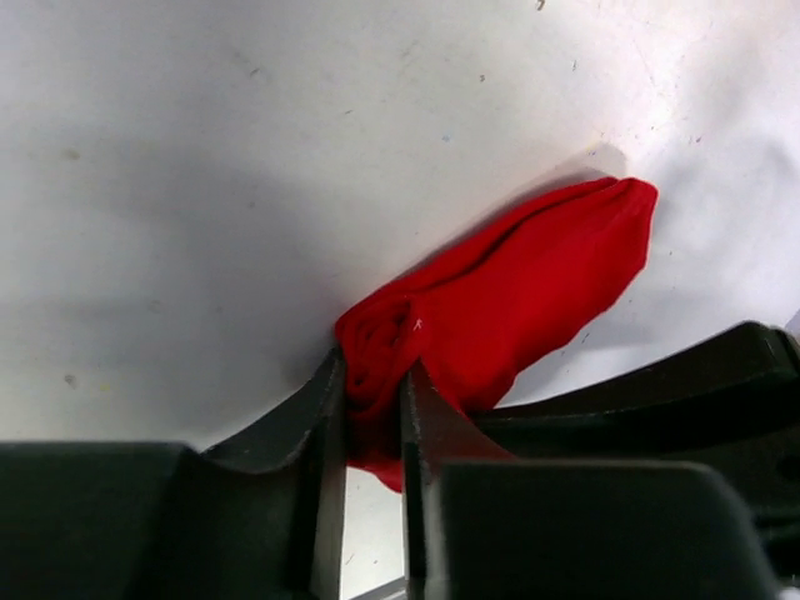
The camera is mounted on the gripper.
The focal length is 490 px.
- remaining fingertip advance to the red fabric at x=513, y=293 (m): 0.033
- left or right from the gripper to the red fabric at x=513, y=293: right
